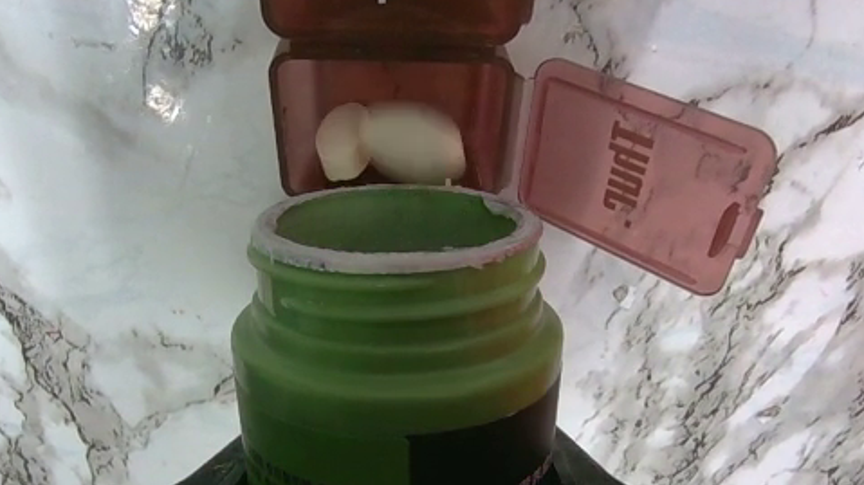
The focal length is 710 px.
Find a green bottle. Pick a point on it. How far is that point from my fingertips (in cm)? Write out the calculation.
Where the fingertips would meet: pixel (406, 427), depth: about 14.9 cm
Green bottle: pixel (397, 339), depth: about 8.4 cm
Ahead = object depth - fingertip depth = 8.4 - 14.9 = -6.5 cm
Right of the fingertips: about 0.2 cm
Down from the fingertips: about -1.9 cm
Total distance = sqrt(ahead^2 + right^2 + down^2) = sqrt((-6.5)^2 + 0.2^2 + (-1.9)^2) = 6.8 cm
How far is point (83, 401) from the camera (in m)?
0.19
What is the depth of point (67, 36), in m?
0.12
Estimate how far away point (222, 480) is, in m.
0.10
